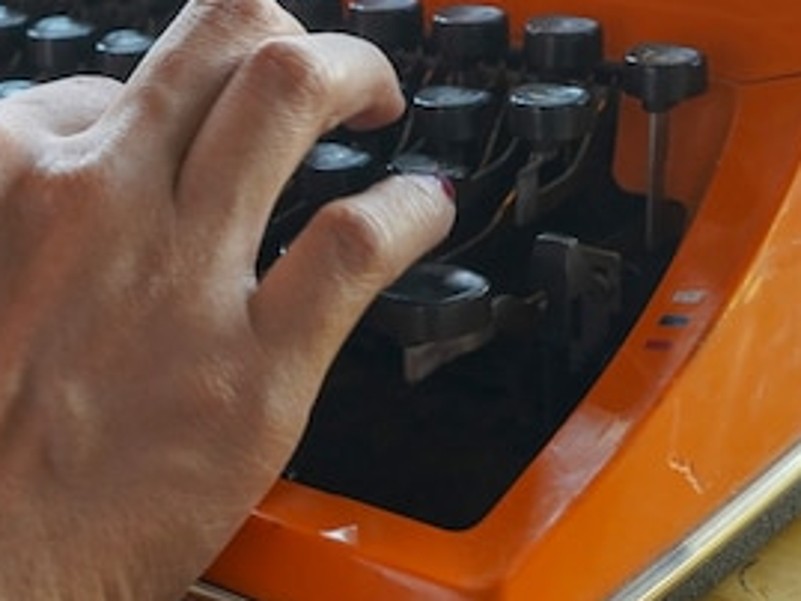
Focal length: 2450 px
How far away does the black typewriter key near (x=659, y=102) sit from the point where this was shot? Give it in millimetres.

roughly 497 millimetres

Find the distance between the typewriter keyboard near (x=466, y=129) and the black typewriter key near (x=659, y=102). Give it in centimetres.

roughly 4.0 centimetres

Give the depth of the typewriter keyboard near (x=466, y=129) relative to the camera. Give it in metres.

roughly 0.499 metres

